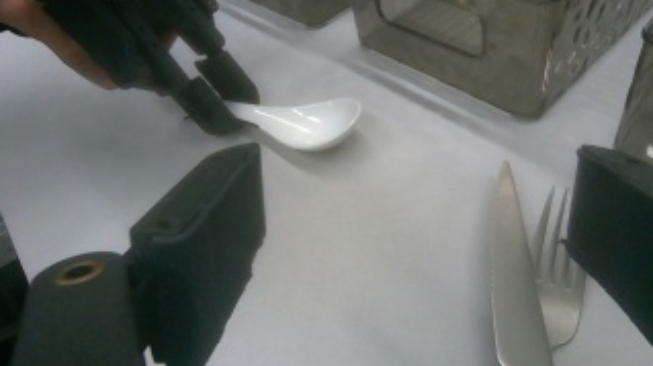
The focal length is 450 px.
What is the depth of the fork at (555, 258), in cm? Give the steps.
Physical span ~ 5.7 cm
Opposite edges: (544, 209), (572, 335)
Apparent span = sqrt((572 - 544)**2 + (335 - 209)**2) = 129 px
Distance = focal length * physical span / apparent span = 450 * 5.7 / 129 = 19.9 cm
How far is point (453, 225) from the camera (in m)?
0.213
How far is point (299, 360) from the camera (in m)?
0.178
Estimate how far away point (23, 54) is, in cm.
40.6
